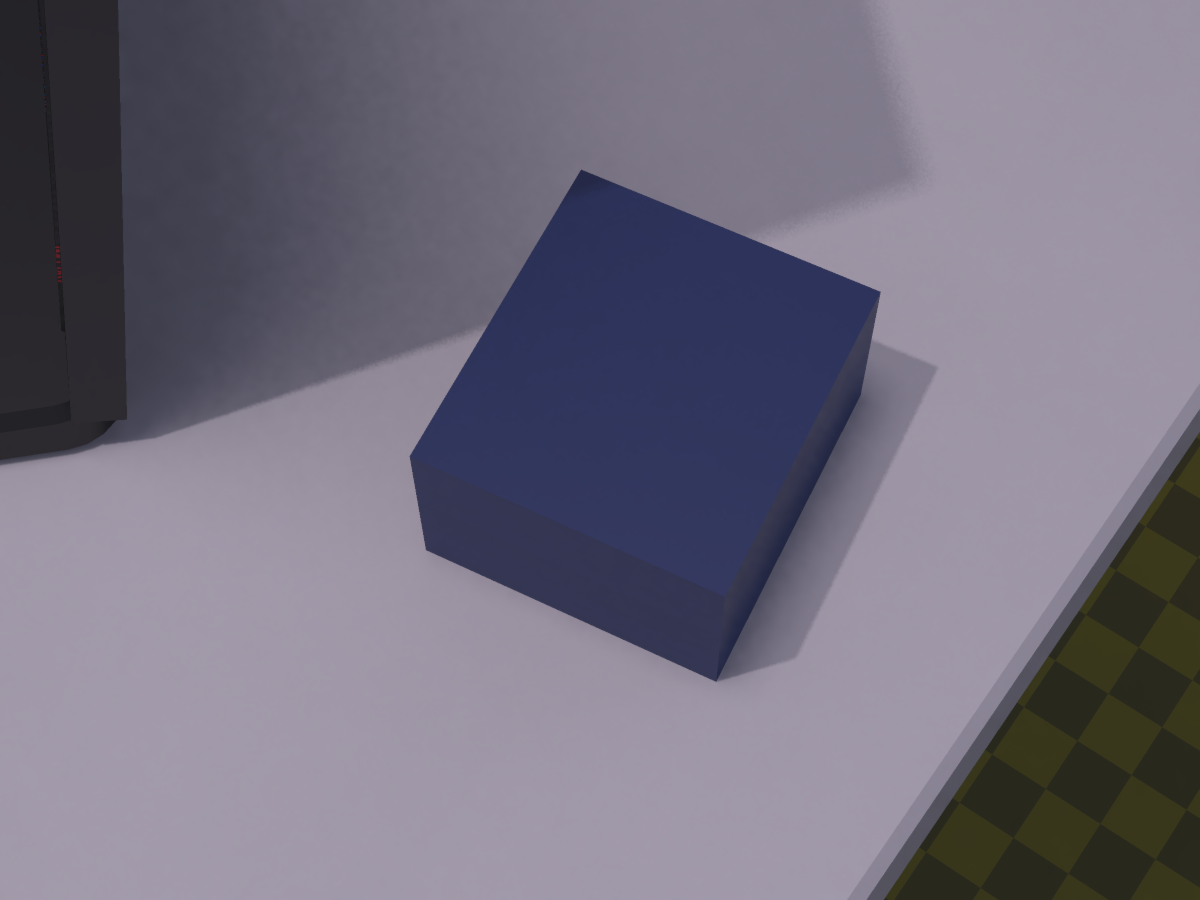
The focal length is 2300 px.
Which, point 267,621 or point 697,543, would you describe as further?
point 267,621

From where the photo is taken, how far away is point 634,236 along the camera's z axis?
1.069 feet

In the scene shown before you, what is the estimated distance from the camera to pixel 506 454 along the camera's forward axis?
12.20 inches

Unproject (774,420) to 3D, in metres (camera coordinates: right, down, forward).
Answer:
(0.024, -0.004, 0.312)

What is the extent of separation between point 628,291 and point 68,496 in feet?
0.295

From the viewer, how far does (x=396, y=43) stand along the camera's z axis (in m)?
0.379

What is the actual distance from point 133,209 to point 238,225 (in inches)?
0.68

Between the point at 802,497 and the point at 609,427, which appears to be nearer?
the point at 609,427

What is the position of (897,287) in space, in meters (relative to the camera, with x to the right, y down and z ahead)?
(0.046, -0.025, 0.357)

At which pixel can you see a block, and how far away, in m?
[644,421], 0.312 m

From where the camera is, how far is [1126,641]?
3.994 ft

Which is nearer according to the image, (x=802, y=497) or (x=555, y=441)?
(x=555, y=441)

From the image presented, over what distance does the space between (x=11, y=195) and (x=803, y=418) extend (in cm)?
12.9

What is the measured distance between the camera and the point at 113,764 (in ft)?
1.055

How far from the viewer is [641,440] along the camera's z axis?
31.1 cm

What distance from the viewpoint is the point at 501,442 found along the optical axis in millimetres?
311

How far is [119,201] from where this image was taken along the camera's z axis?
28.9 centimetres

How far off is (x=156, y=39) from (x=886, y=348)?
131 mm
